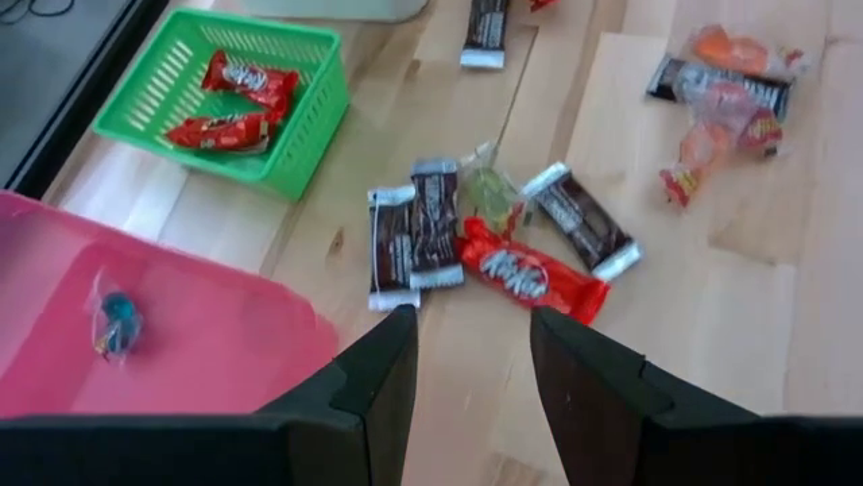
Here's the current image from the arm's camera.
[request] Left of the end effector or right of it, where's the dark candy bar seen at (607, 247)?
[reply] Right.
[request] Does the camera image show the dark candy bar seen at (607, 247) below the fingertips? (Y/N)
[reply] N.
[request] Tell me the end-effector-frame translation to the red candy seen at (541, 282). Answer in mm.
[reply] Right by 48 mm / down by 45 mm / forward by 123 mm.
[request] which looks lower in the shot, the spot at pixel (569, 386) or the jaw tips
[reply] The spot at pixel (569, 386).
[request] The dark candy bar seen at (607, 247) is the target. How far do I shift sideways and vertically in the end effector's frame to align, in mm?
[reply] Right by 86 mm / down by 29 mm.
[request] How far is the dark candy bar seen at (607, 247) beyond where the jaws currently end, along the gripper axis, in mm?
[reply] 135 mm.
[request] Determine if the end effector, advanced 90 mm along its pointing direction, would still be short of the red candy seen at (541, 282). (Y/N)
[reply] Y.
